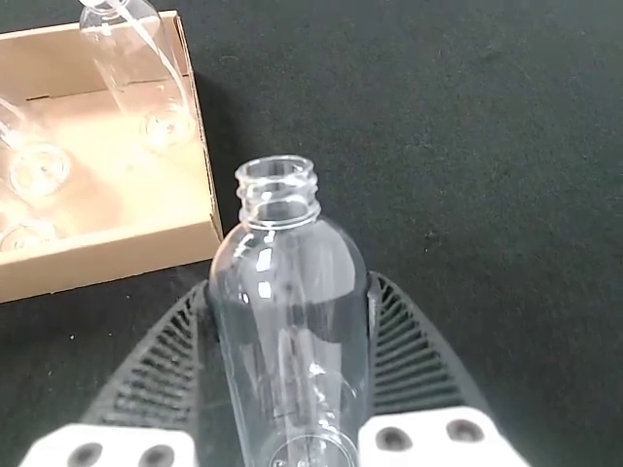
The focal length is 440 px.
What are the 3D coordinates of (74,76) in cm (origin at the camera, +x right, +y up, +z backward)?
(-15.9, 10.5, -30.4)

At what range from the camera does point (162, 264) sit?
25.5 centimetres

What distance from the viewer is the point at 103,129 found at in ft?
0.998

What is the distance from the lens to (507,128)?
11.92 inches

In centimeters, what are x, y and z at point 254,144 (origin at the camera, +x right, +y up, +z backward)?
(-3.5, 5.8, -29.9)

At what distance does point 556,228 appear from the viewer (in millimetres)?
272

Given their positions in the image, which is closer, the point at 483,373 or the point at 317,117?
the point at 483,373

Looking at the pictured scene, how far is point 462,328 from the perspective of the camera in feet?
0.814

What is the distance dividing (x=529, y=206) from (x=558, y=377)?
0.335ft

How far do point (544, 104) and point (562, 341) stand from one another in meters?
0.166

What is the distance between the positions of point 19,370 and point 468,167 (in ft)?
0.955

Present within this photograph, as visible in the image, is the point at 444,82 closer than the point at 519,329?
No

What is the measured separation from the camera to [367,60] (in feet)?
1.080

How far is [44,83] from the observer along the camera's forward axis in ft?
0.994

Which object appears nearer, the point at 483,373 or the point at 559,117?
the point at 483,373

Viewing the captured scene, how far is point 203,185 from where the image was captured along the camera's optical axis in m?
0.286

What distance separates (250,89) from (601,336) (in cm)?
27.0

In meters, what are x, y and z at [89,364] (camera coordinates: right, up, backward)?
(-0.118, -0.073, -0.241)

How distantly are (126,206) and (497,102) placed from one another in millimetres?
262

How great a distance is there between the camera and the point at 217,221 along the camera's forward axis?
9.72 inches

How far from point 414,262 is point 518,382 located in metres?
0.084
